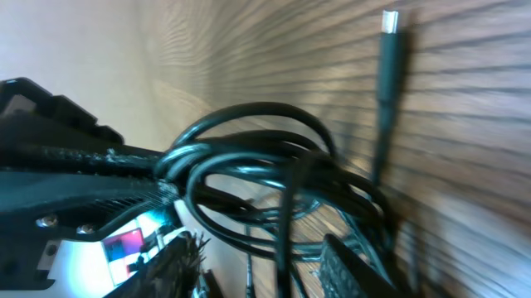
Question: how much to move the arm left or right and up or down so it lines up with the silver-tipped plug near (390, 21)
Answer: 4.6 cm right, then 7.2 cm up

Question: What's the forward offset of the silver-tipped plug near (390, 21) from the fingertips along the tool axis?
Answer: 3.7 cm

